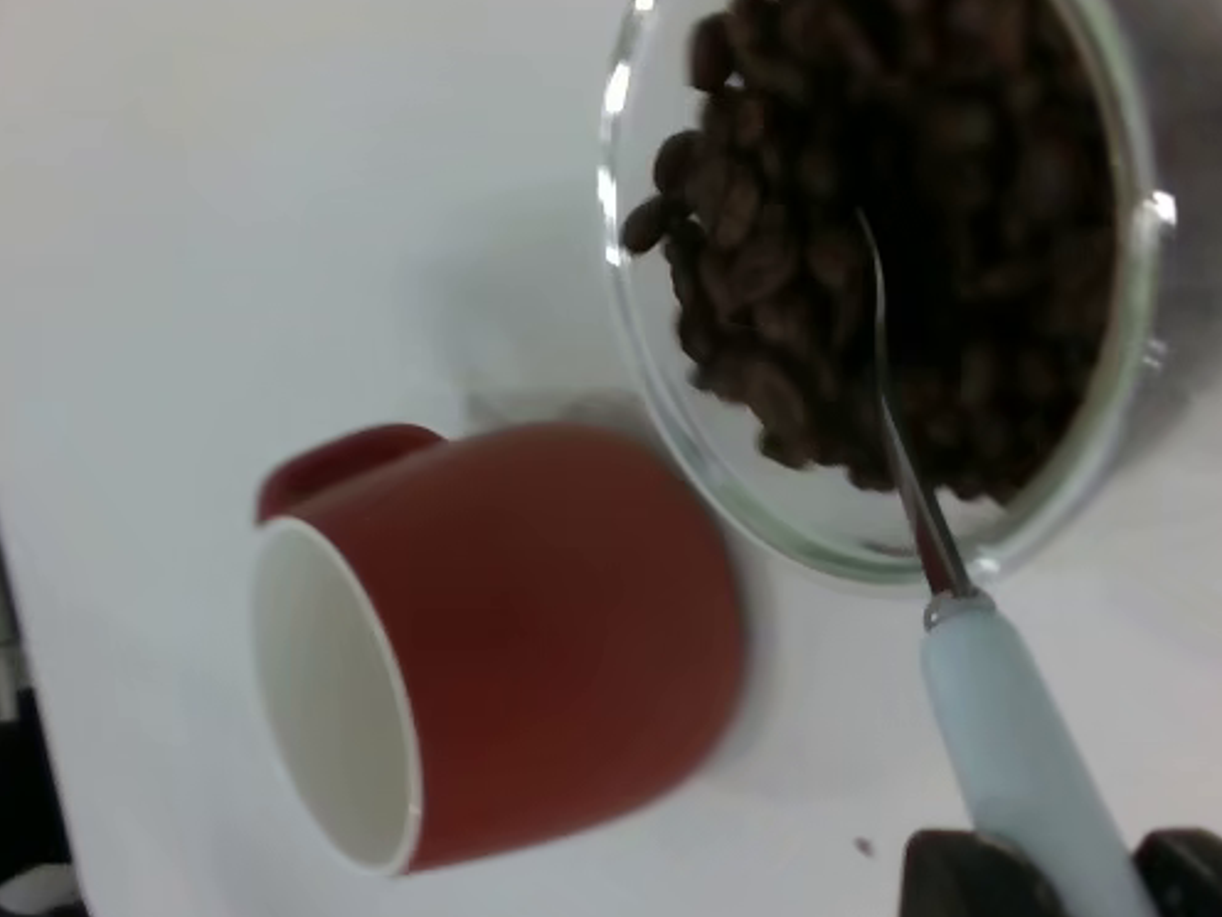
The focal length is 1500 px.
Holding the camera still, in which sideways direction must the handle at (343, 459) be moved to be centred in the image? right
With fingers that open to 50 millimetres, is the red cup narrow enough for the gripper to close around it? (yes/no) no
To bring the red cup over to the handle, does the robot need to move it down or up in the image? up
